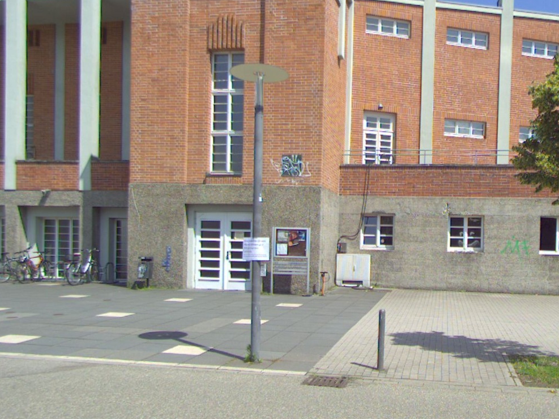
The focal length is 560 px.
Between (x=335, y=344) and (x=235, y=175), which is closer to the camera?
(x=335, y=344)

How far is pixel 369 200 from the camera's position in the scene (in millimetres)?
18795

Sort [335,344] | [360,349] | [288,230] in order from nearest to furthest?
1. [360,349]
2. [335,344]
3. [288,230]

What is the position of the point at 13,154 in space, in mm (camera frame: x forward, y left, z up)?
(21878, 9434, 1835)

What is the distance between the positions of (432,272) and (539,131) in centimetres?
1079

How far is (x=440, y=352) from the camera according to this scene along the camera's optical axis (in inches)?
317

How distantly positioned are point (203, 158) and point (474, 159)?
1054 centimetres

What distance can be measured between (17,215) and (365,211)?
41.4 ft

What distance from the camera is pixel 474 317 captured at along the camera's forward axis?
1129cm

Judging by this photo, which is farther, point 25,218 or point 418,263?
point 25,218

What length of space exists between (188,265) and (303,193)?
4.24 metres

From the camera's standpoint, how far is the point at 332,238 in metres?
18.9

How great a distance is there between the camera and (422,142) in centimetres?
2071

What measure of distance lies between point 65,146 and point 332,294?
1398cm

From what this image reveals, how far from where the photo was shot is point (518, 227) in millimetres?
17394

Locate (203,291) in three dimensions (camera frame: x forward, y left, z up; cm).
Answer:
(1585, 209, -220)

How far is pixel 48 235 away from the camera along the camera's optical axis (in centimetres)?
2340

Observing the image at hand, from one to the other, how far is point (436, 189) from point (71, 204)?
43.0 ft

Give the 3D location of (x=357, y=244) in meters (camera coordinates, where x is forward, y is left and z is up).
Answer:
(19.04, -2.71, -1.17)

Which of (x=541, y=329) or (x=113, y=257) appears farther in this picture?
(x=113, y=257)

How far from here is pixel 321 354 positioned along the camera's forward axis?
8.00 meters

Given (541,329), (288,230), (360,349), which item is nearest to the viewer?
(360,349)

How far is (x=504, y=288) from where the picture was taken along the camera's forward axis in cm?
1739
